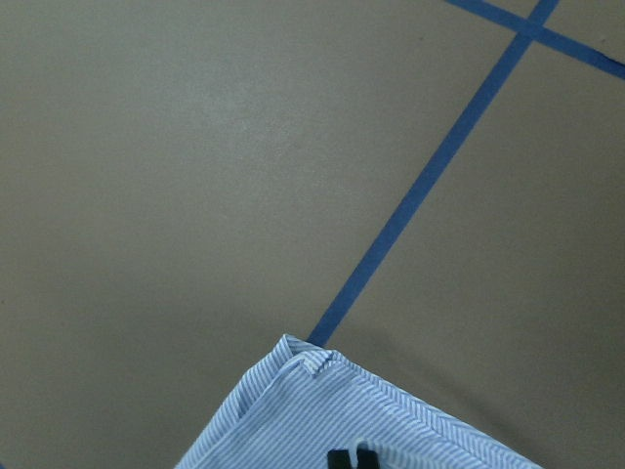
how far the surface at (9, 129) from the surface at (472, 19)
Reply in plain English.

roughly 32.9 centimetres

how far the surface at (26, 398) from the surface at (426, 412)
Reply in plain English.

roughly 23.4 centimetres

how far the surface at (466, 21) from the surface at (466, 239)
Reply in plain English.

roughly 13.6 centimetres

Determine whether the surface at (472, 19) or the surface at (9, 129) is closer to the camera. Reply in plain English.

The surface at (472, 19), by the look of it.

Give the depth of the surface at (426, 412) relative to the camera. Reply in plain English.

About 21.9 centimetres.

